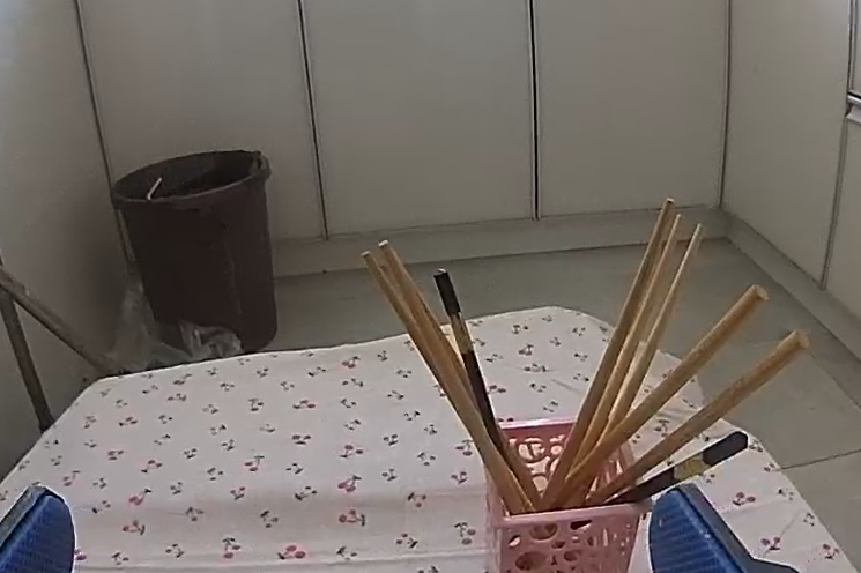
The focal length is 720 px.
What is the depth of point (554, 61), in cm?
120.1
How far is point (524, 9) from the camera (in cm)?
115.6
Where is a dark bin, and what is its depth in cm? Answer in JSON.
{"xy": [194, 214], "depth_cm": 101.1}
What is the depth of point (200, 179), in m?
1.220
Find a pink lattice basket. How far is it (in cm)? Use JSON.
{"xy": [554, 567], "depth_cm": 32.6}
